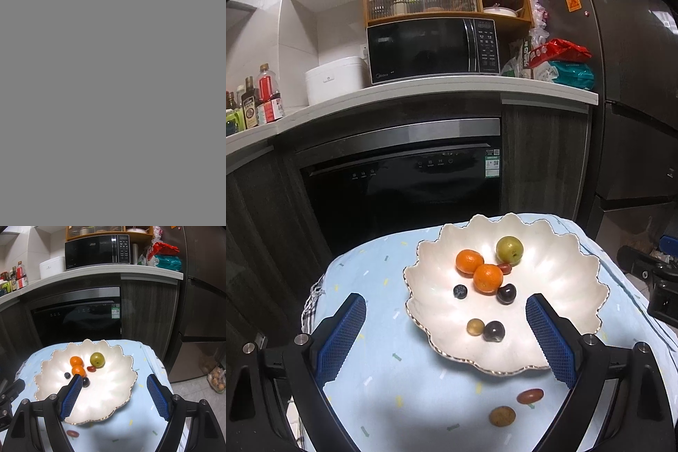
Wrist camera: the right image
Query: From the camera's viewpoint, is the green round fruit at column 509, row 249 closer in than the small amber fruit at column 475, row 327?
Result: no
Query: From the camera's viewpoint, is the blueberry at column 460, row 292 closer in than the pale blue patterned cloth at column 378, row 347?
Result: no
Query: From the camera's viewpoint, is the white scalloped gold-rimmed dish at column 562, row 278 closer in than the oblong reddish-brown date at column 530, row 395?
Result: no
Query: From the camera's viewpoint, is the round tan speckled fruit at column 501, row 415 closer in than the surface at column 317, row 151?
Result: yes
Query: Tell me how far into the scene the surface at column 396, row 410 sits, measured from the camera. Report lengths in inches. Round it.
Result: 7 inches
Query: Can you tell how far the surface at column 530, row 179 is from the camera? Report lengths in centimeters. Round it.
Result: 63 centimeters
